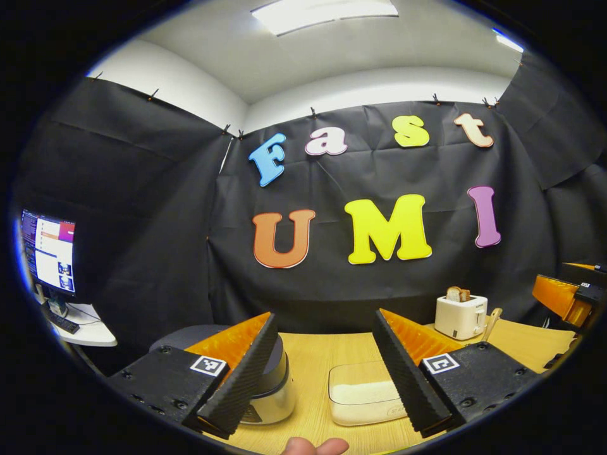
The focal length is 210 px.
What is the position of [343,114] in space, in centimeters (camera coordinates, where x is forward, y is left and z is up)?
(96.0, -20.3, 73.9)

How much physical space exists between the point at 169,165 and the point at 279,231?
73.2cm

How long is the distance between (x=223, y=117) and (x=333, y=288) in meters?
2.034

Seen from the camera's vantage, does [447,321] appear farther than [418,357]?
Yes

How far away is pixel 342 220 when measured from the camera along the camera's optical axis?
0.819 metres

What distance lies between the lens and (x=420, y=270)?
0.643 m

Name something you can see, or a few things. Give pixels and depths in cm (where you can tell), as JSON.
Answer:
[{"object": "dark keyboard", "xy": [62, 324]}, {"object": "white toaster", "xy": [460, 316], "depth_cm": 41.3}, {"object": "small white side table", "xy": [90, 333]}, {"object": "lit monitor", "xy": [48, 251]}]

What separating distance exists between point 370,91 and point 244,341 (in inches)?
79.57

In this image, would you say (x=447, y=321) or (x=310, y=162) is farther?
(x=310, y=162)

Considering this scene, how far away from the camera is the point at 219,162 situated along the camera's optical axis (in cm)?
117.4

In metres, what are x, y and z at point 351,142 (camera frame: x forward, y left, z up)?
(0.895, -0.225, 0.482)

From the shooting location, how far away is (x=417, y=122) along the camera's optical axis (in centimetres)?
74.1

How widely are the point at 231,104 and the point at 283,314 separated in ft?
7.541

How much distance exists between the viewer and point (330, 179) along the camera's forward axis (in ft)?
2.927

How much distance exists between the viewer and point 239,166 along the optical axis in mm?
1179

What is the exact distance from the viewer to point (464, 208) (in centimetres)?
60.0

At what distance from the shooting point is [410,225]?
690 mm

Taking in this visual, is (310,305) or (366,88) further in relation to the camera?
(366,88)
